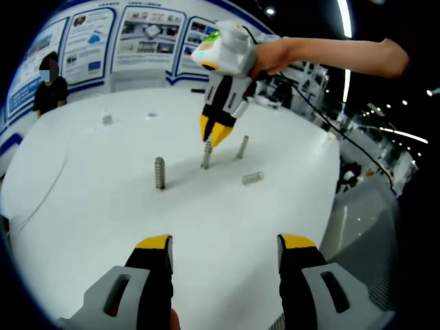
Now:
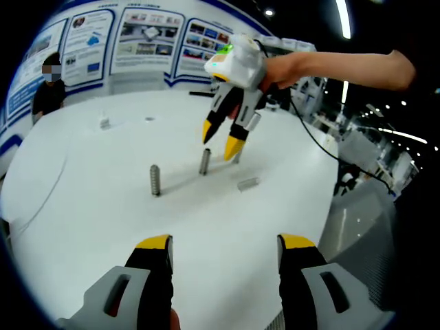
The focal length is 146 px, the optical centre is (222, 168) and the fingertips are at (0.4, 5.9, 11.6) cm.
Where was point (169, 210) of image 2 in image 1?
[172, 205]
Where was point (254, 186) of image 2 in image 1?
[257, 181]
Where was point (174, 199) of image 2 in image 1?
[177, 194]
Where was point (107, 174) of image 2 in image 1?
[109, 169]
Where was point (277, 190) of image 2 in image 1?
[280, 185]
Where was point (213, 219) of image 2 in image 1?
[217, 214]
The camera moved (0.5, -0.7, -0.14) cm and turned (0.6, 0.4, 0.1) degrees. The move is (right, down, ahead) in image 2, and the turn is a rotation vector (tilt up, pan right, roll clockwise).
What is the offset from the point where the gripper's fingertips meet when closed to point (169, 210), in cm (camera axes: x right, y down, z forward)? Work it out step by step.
Match in image 1: (172, 205)
Lens distortion: small
Corrected for the turn = (172, 205) rotated by (-0.6, -0.4, -0.1) degrees = (171, 207)
Parallax in y = 207 − 210 = -3 px, too small to triangulate
Depth by eye ≈ 20.8 cm
Right of the camera ≈ -8.2 cm
Down from the camera ≈ 6.5 cm
From the fingertips = (right, down, depth) − fingertips = (-8.2, 6.5, 20.8) − (0.4, 5.9, 11.6) = (-8.6, 0.6, 9.2) cm
Between the fingers? no
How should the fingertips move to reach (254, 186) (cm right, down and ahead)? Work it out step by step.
Match in image 1: (257, 181)
Lens distortion: small
Corrected for the turn = (257, 181) rotated by (-0.6, -0.4, -0.1) degrees = (256, 182)
Parallax in y = 182 − 186 = -4 px, too small to triangulate
Depth by eye ≈ 30.5 cm
Right of the camera ≈ 6.8 cm
Down from the camera ≈ 3.9 cm
From the fingertips = (right, down, depth) − fingertips = (6.8, 3.9, 30.5) − (0.4, 5.9, 11.6) = (6.4, -2.0, 18.9) cm
Between the fingers? no
